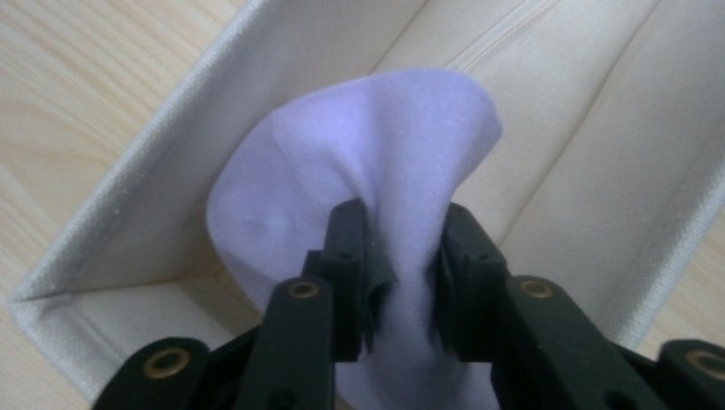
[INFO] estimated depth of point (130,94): 18 centimeters
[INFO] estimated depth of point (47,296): 7 centimeters
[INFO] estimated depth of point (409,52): 18 centimeters
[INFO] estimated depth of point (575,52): 19 centimeters
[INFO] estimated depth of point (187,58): 18 centimeters
